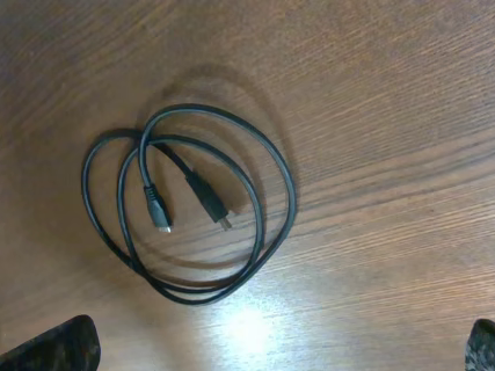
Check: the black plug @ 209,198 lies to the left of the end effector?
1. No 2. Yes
2
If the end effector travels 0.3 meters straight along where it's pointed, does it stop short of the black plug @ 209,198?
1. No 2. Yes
1
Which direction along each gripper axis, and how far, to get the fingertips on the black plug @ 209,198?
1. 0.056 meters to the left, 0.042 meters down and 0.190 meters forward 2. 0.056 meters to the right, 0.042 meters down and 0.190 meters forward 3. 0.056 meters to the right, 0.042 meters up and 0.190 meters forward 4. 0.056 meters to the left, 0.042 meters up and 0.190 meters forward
1
